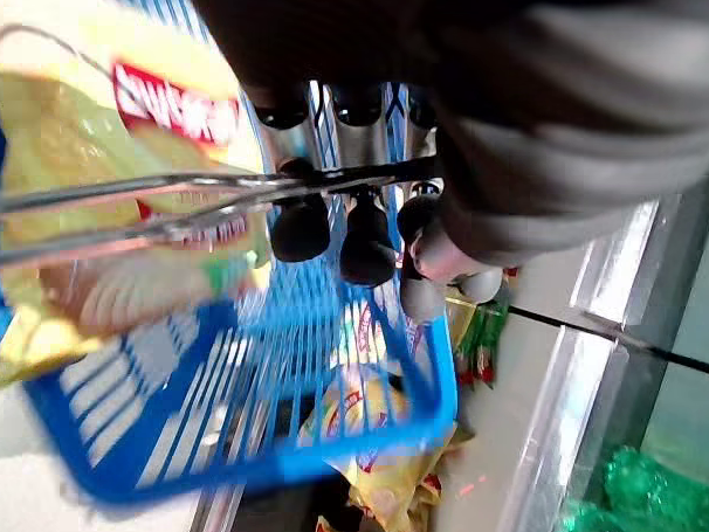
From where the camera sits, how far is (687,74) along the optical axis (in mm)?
40

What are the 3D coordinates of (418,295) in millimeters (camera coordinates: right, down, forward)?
(22, 10, 125)

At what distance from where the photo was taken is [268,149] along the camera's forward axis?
118 millimetres

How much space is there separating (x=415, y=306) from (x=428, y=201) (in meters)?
0.037

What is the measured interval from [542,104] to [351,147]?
0.250 ft

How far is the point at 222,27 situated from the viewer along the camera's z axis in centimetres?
7.0

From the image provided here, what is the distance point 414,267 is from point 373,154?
3.9 centimetres

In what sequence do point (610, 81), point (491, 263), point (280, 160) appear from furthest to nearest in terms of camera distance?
point (280, 160)
point (491, 263)
point (610, 81)

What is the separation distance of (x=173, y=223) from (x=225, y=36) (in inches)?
2.85

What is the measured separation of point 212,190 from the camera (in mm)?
126

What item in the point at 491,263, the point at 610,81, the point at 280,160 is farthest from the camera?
the point at 280,160

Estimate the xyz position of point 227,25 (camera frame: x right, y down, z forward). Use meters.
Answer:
(-0.022, -0.043, 0.069)

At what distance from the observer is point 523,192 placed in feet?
0.197

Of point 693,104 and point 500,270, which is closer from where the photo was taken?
point 693,104

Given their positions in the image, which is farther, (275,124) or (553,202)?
(275,124)

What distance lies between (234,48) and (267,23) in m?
0.012

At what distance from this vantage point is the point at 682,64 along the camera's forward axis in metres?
0.040

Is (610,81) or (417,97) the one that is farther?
(417,97)

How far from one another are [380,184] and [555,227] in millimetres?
70

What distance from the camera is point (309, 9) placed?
0.061m

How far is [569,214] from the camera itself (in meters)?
0.062

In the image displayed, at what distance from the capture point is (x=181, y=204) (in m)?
0.227

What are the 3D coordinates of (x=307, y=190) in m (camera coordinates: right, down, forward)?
(-0.015, -0.024, 0.120)
